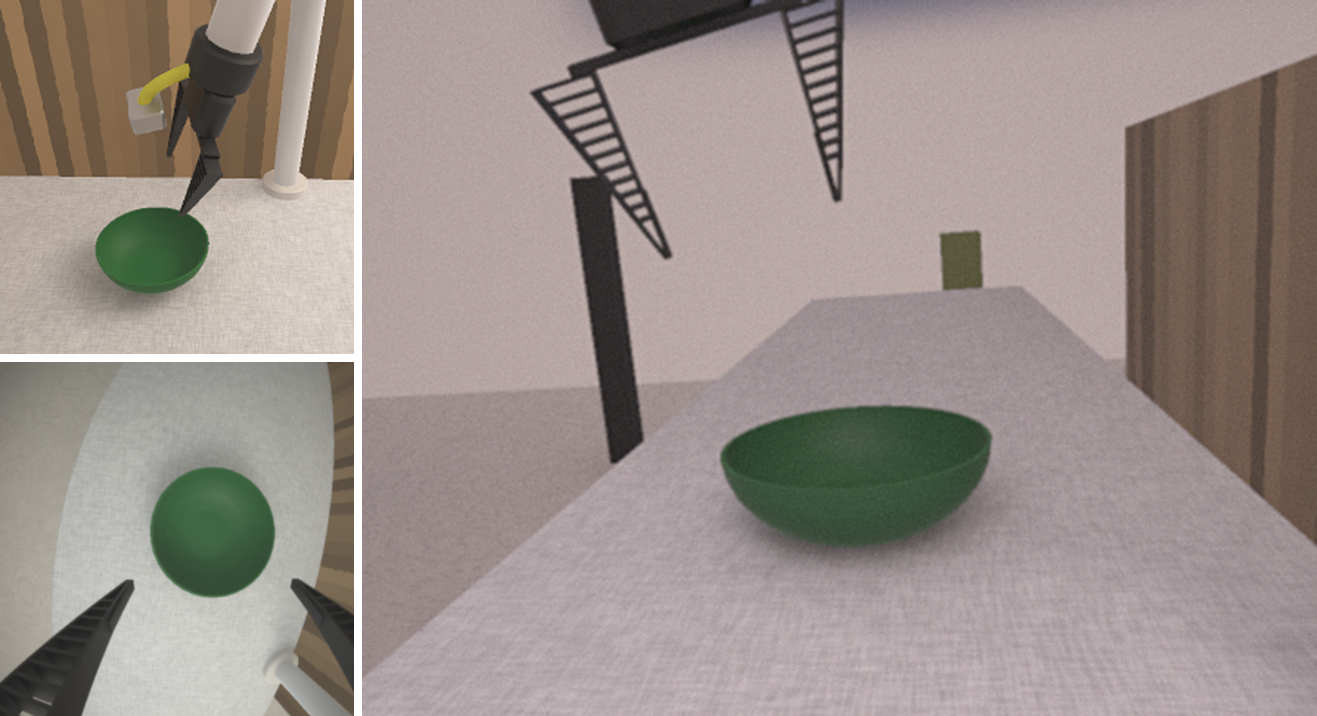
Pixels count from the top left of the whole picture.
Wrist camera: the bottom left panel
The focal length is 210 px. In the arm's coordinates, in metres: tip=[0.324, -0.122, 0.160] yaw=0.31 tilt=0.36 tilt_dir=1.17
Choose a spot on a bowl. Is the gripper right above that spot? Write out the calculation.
Bowl: at (212, 532)
Going straight down, the gripper lands at: (174, 554)
Offset right in the picture ≈ 0.061 m
Offset up in the picture ≈ 0.034 m
Picture right, in the arm's axes = (cos(yaw), sin(yaw)) = (cos(0.31), sin(0.31)) = (0.952, 0.305)
Picture up, in the arm's axes = (-sin(yaw), cos(yaw)) = (-0.305, 0.952)
Move = offset right * picture right + offset up * picture up = 0.061 * (0.952, 0.305) + 0.034 * (-0.305, 0.952) = (0.048, 0.051) m
Goal = tip + move = (0.324, -0.122) + (0.048, 0.051) = (0.372, -0.071) m
Distance to move = sqrt(0.048^2 + 0.051^2) = 0.070 m
Lined up (within 0.02 m)? 0.070 >= 0.02, so no
